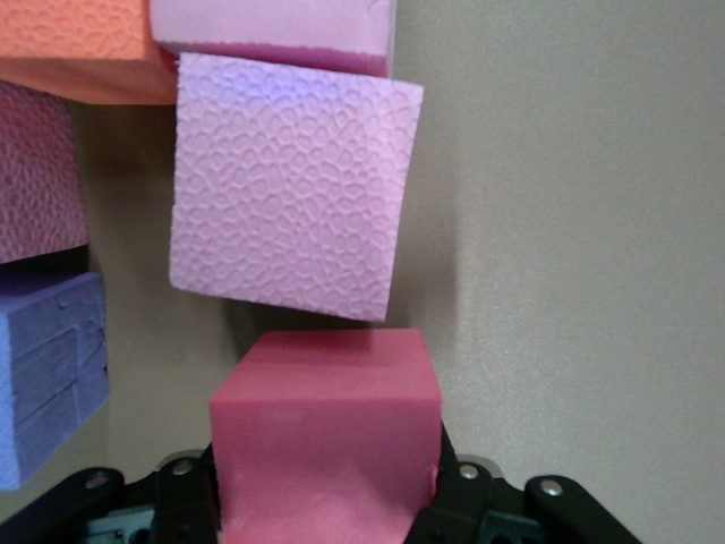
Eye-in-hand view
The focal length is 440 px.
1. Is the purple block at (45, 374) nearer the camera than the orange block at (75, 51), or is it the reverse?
The orange block, I think.
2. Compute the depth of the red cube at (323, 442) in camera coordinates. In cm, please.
11.1 centimetres.
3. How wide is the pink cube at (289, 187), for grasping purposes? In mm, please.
About 58 millimetres.
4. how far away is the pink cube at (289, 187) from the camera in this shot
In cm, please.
Estimated at 11.0 centimetres.
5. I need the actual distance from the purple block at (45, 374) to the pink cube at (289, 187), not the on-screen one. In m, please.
The distance is about 0.114 metres.
